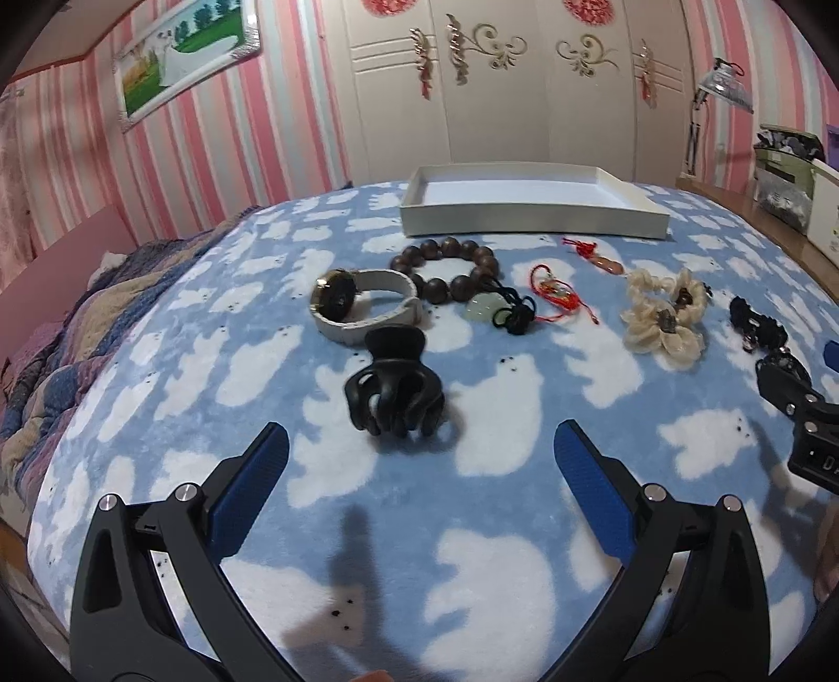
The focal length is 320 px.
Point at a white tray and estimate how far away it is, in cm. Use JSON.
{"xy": [444, 211], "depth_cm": 32.6}
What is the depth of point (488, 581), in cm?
9.8
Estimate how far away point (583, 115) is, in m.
0.94
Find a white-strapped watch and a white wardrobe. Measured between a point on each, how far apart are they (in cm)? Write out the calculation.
White-strapped watch: pixel (336, 289), depth ≈ 22.9 cm
White wardrobe: pixel (523, 81), depth ≈ 88.8 cm
Offset across the image ≈ 101.7 cm
Depth offset = 88.8 − 22.9 = 65.9 cm
Distance = √(offset across the image² + depth offset²) = √(101.7² + 65.9²) = 121.2 cm
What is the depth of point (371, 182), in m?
1.19
